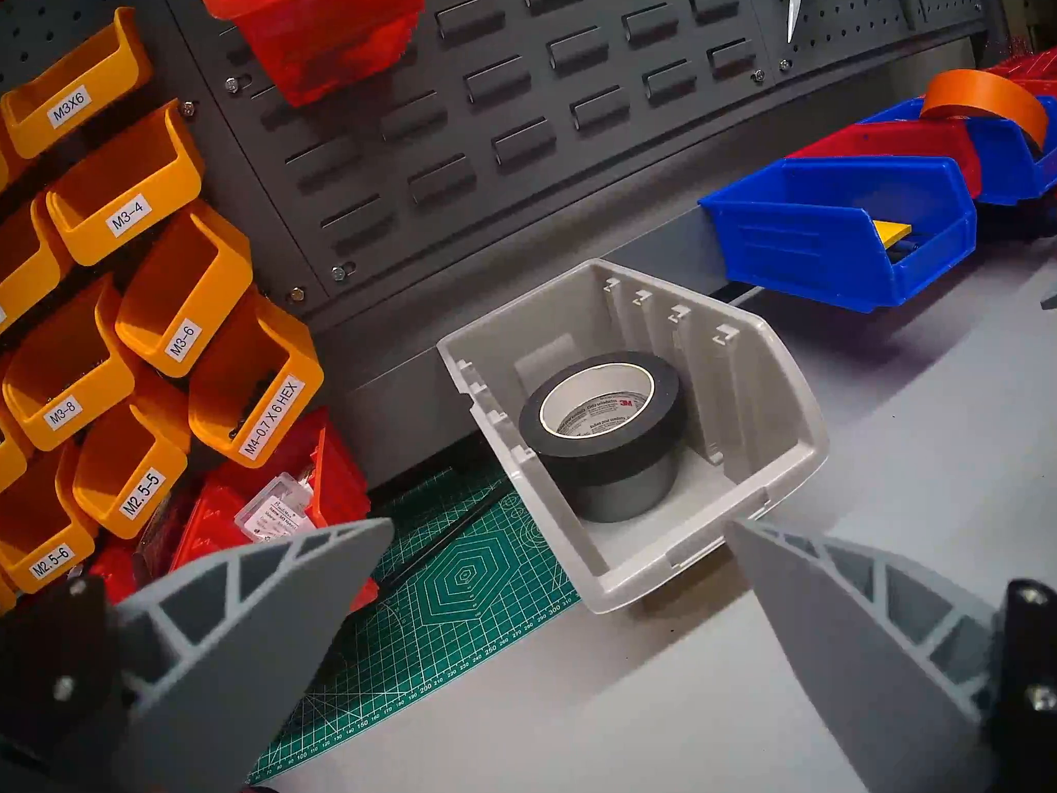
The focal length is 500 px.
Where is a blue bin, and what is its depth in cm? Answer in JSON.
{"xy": [795, 230], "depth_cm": 34.9}
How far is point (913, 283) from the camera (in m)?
0.300
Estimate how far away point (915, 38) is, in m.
0.496
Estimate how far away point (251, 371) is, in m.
0.357
